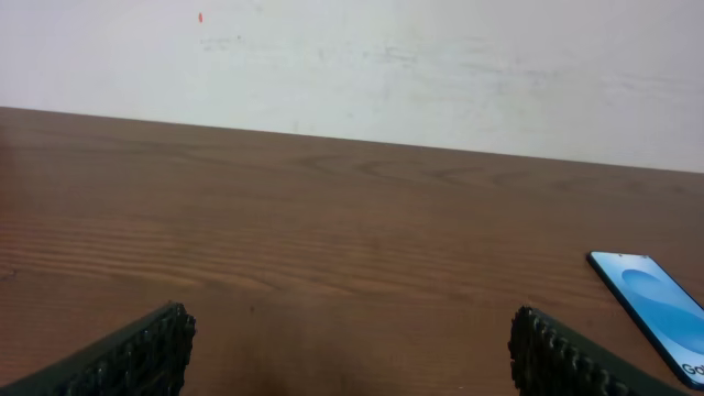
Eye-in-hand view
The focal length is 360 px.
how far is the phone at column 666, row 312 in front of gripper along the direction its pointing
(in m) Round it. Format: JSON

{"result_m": 0.18}

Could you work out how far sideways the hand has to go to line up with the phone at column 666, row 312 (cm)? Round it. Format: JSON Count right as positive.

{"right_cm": 29}

